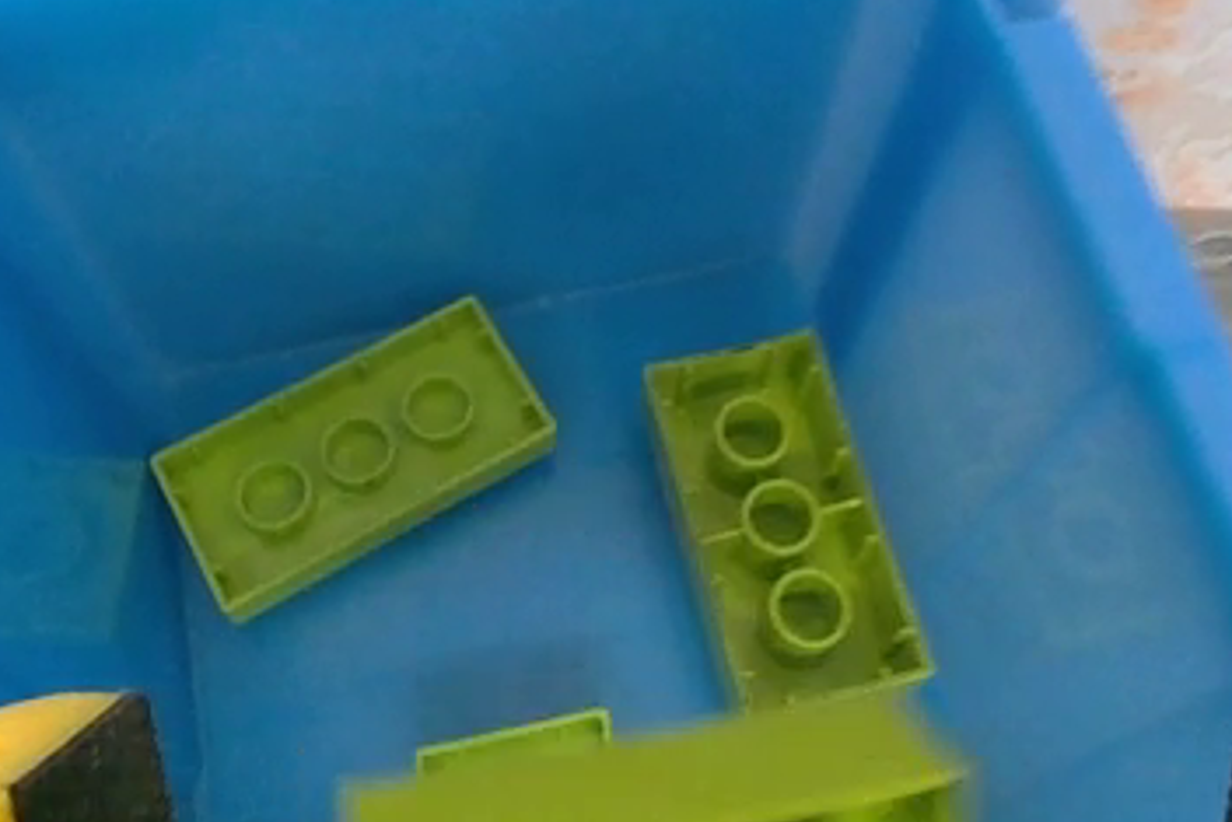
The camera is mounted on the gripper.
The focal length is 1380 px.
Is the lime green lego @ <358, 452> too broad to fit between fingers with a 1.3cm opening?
Yes.
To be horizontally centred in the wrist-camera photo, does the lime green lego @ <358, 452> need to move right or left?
right
